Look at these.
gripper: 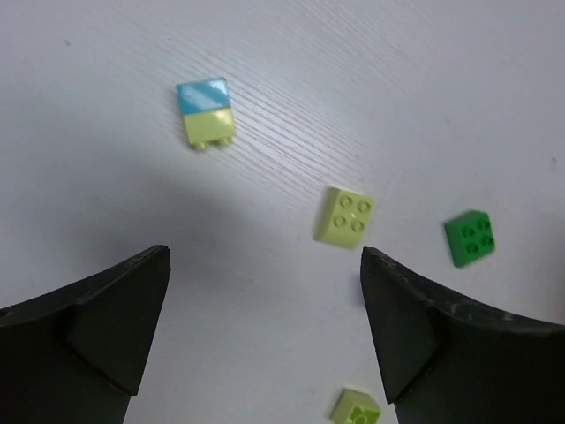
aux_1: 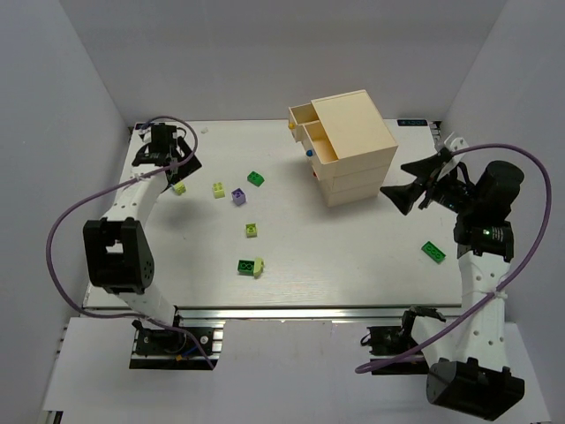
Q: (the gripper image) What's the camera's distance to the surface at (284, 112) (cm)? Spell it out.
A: twenty-seven centimetres
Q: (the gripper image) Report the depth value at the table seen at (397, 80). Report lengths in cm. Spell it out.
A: twenty-eight centimetres
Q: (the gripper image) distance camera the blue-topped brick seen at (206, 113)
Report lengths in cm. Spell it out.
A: twenty-three centimetres
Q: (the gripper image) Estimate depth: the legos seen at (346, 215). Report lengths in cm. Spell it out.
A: twenty-seven centimetres
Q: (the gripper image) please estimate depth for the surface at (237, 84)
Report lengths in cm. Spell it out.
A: twenty-six centimetres
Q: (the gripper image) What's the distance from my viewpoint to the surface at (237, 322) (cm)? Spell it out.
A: twenty-nine centimetres
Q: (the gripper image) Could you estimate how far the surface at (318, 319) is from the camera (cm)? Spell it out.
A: thirty-one centimetres
